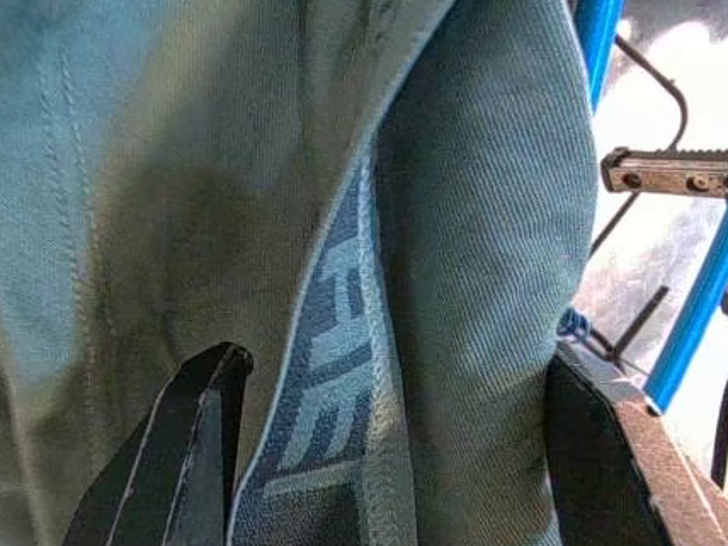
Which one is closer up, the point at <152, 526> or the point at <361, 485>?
the point at <152, 526>
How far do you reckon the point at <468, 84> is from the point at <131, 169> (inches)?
about 2.1 inches
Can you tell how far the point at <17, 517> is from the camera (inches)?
about 4.4 inches
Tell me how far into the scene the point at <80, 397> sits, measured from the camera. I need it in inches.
about 4.2 inches
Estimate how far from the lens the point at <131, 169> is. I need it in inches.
about 4.2 inches
